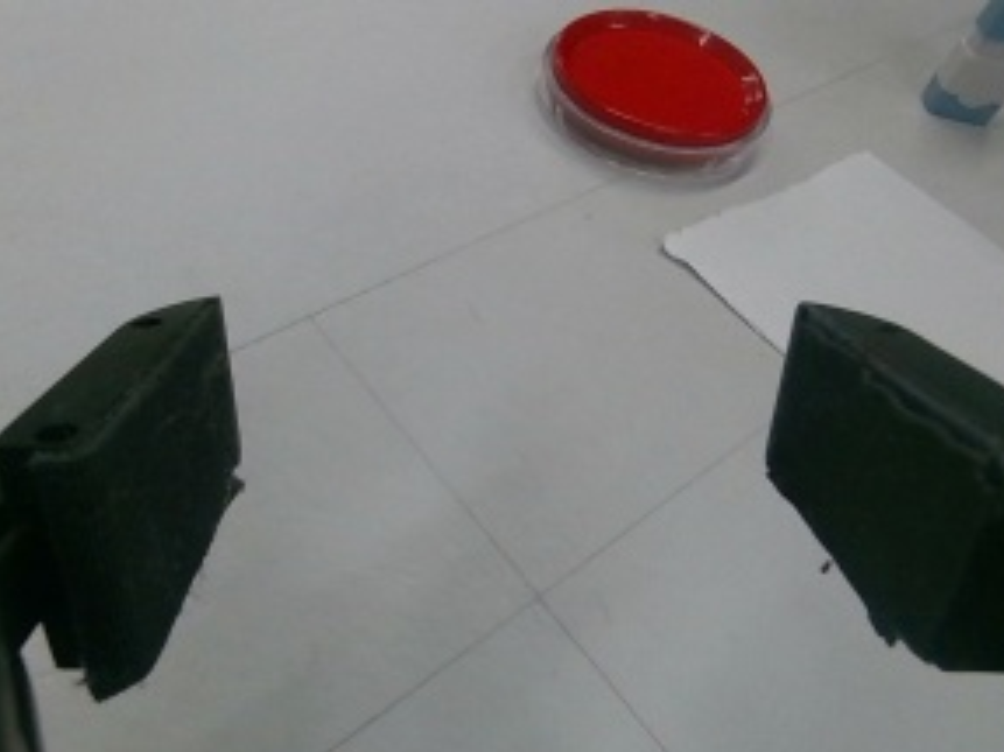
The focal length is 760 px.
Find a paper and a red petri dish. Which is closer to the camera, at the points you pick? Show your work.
Paper: at (921, 299), depth ~ 23.4 cm
Red petri dish: at (655, 85), depth ~ 25.9 cm
Depths: 23.4 < 25.9
Answer: paper
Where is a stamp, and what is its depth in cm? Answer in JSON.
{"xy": [995, 54], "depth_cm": 27.7}
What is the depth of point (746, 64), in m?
0.269
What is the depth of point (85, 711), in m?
0.138
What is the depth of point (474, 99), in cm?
26.1
